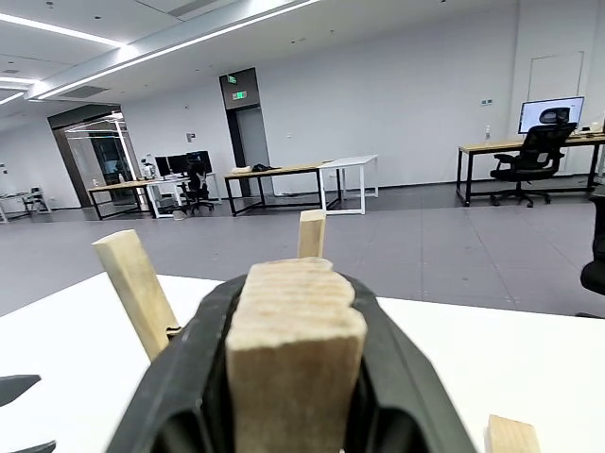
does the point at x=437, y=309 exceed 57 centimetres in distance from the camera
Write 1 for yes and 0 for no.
0
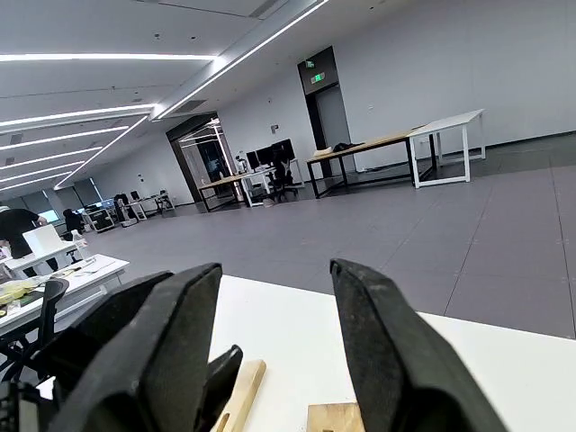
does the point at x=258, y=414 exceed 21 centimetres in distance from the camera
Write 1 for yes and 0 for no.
1
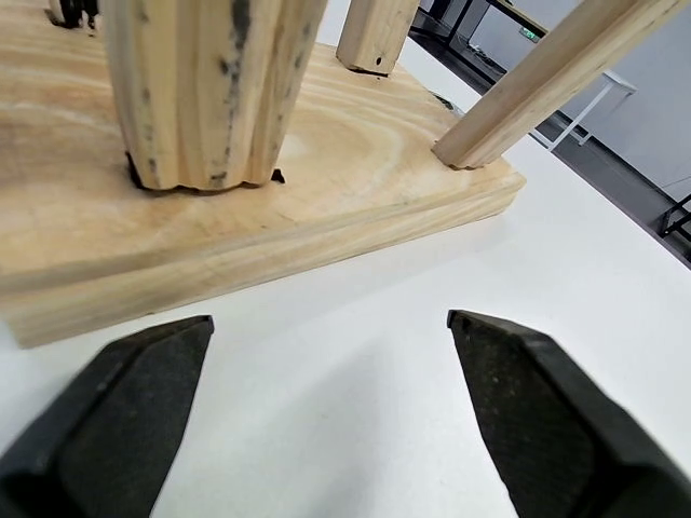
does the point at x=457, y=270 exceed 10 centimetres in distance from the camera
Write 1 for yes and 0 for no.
1
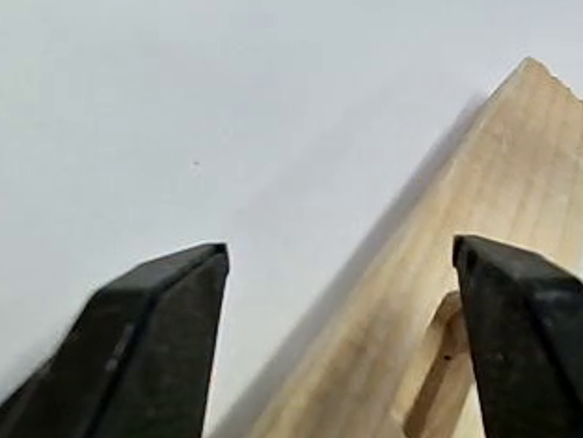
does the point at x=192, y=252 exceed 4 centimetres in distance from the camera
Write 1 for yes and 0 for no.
1
